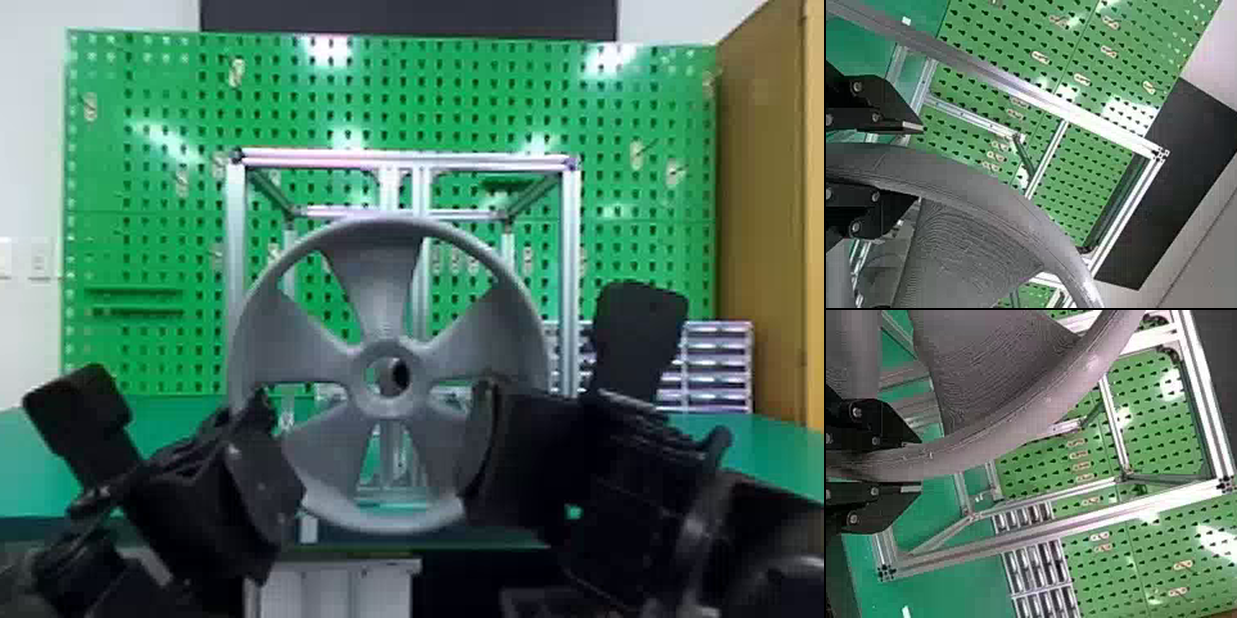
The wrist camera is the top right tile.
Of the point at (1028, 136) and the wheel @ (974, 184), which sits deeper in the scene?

the point at (1028, 136)

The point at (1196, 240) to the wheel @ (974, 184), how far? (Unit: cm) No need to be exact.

That's roughly 198 centimetres.

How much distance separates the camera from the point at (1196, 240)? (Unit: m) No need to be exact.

Close to 1.72 metres.

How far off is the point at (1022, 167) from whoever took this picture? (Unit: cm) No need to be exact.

The point at (1022, 167) sits about 125 centimetres away.

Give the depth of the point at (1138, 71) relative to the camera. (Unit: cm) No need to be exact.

The depth is 121 centimetres.

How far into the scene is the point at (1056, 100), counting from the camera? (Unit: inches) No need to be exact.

That's 13 inches.

